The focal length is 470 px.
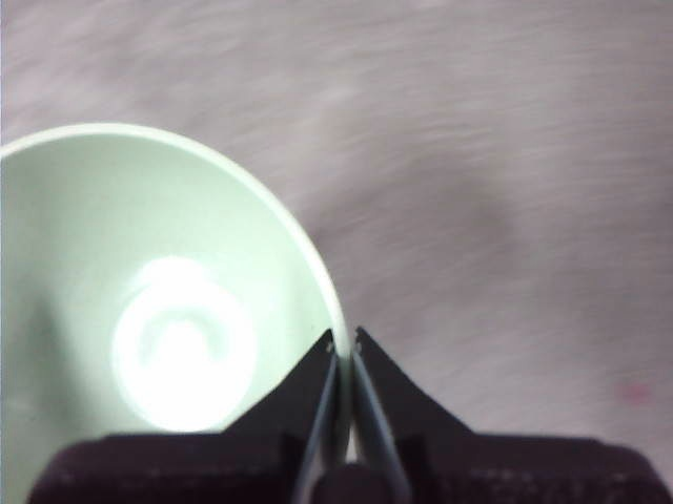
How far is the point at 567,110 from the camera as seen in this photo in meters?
0.270

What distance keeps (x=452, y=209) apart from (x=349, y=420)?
18.1 centimetres

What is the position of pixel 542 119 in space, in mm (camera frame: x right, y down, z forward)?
(113, -76, 273)

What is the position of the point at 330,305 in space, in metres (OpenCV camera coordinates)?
(-0.004, 0.014, 0.124)

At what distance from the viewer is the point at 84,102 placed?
0.409 meters

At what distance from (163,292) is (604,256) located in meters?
0.209

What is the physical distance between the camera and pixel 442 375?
9.69 inches

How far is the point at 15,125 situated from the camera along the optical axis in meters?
0.430

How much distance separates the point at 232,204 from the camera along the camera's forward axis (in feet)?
0.502

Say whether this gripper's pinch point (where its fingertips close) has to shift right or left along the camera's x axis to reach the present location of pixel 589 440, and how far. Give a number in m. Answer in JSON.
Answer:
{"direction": "right", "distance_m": 0.030}

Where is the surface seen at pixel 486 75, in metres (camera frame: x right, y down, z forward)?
(0.087, -0.109, 0.294)

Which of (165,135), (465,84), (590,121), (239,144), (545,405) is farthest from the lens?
(239,144)

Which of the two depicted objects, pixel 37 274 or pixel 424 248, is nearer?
pixel 37 274

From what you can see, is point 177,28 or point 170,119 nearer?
point 170,119

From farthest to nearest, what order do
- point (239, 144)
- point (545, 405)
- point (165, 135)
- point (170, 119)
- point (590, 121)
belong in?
point (170, 119)
point (239, 144)
point (590, 121)
point (545, 405)
point (165, 135)

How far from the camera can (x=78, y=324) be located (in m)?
0.169

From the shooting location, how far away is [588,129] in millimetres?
263

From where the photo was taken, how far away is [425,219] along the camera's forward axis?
0.276m

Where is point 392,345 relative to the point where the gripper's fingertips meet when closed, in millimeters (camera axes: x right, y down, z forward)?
(26, 26, 125)

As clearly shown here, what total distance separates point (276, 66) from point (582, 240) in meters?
0.242

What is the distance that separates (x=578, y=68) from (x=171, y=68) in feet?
0.987

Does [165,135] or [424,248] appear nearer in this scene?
[165,135]

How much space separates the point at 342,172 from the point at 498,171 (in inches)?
3.76

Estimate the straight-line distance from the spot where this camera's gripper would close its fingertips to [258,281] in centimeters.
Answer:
4.8

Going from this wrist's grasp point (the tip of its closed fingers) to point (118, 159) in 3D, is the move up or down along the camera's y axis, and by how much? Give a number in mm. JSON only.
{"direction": "up", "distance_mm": 54}

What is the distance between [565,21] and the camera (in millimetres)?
288

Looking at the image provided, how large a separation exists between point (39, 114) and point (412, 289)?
0.376 metres
